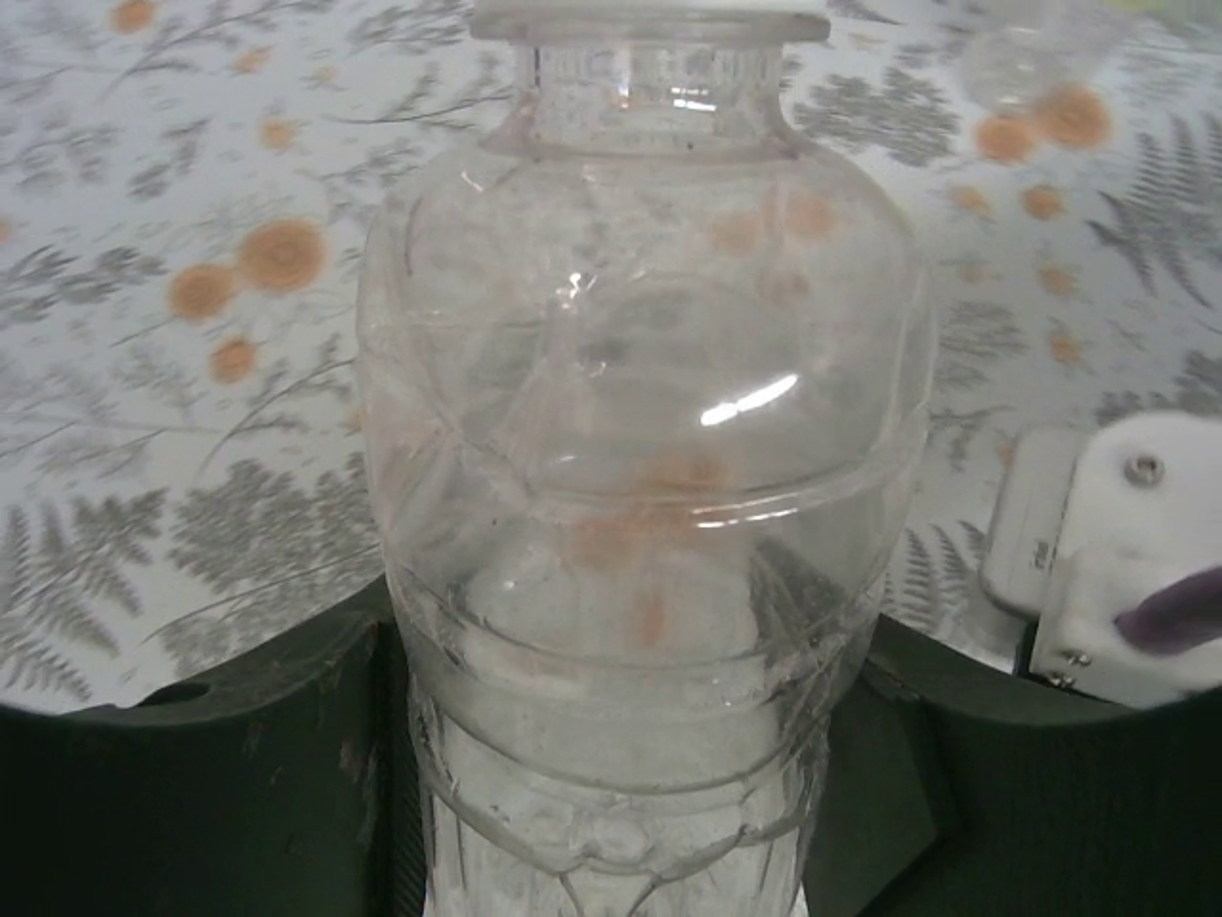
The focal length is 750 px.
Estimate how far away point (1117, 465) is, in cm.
13.1
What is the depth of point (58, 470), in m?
0.327
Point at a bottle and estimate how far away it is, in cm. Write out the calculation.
Pixel: (646, 362)
Edge pixels: (367, 458), (917, 458)
Apparent size = 917 − 367 = 550 px
Real size ≈ 24.8 cm
Depth = focal length × real size / apparent size = 750 × 24.8 / 550 = 33.8 cm
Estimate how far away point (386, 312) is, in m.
0.342
